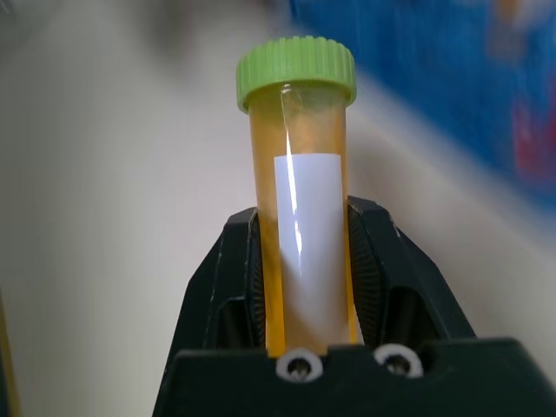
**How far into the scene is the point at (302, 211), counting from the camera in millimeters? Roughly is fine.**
86 mm

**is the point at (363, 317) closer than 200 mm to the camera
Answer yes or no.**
Yes

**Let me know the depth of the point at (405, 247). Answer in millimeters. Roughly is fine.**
73 mm

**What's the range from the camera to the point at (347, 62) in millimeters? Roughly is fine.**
90 mm

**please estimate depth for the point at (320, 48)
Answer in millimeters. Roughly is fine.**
84 mm

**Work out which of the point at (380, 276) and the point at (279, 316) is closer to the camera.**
The point at (380, 276)

